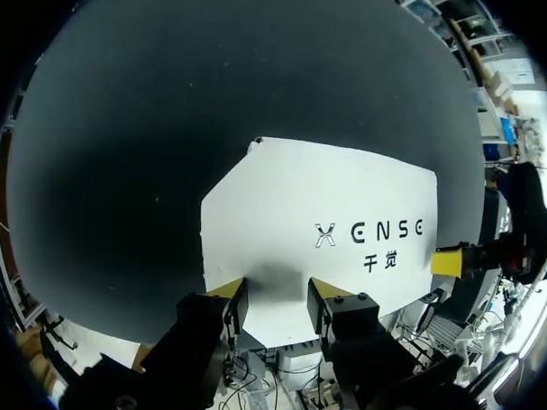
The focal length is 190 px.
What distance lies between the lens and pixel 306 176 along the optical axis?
145 millimetres

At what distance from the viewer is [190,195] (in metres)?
0.145

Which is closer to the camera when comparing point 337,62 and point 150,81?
point 150,81

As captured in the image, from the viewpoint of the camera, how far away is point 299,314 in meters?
0.140

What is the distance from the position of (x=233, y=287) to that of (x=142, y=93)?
18.5cm

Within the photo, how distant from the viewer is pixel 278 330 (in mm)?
141

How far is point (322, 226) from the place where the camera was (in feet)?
0.474

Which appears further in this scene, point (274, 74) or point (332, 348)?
point (274, 74)

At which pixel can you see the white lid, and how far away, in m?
(323, 217), 0.146 m

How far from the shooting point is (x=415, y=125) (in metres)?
0.193

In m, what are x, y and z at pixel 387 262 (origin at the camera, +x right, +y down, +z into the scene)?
(0.117, 0.058, 0.163)

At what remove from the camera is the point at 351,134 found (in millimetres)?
171

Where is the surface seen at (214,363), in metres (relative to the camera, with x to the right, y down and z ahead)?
(-0.023, 0.058, 0.049)

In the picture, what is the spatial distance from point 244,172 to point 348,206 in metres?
0.089

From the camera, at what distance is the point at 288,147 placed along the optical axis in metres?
0.142

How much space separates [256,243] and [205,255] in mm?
42

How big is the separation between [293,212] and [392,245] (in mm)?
115

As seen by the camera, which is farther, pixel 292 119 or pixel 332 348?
pixel 292 119
